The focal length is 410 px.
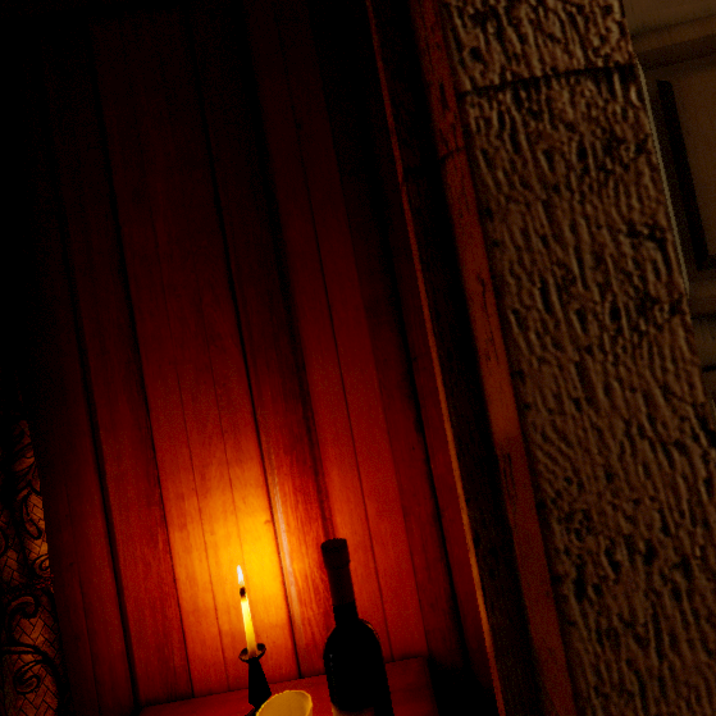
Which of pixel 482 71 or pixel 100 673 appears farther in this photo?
pixel 100 673

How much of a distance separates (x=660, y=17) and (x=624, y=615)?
92 cm

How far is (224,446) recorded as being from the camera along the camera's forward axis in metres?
1.16

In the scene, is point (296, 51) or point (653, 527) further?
point (296, 51)

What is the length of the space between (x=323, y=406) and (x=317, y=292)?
33cm

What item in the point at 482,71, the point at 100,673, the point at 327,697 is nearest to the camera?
the point at 482,71

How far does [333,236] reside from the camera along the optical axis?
1201mm

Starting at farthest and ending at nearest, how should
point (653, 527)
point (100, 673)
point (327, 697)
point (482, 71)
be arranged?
point (100, 673) → point (327, 697) → point (482, 71) → point (653, 527)

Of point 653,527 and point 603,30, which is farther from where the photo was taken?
point 603,30

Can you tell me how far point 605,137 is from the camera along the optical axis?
19.9 inches

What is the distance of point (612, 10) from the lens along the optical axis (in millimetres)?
517

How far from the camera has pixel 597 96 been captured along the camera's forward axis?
0.51 metres

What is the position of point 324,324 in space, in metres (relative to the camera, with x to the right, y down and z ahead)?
(-0.09, -0.09, 1.18)

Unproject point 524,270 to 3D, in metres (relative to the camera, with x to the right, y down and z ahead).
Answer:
(0.20, -0.10, 0.49)

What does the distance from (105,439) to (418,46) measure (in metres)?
1.20

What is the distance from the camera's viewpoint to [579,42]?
51 centimetres

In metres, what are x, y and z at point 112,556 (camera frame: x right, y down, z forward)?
(-0.69, 0.56, 1.14)

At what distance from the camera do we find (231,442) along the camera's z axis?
116 centimetres

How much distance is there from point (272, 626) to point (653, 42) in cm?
152

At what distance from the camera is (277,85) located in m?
1.24

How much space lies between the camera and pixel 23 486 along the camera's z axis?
1016 mm

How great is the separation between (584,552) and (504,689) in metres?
0.31

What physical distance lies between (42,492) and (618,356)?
1432 mm
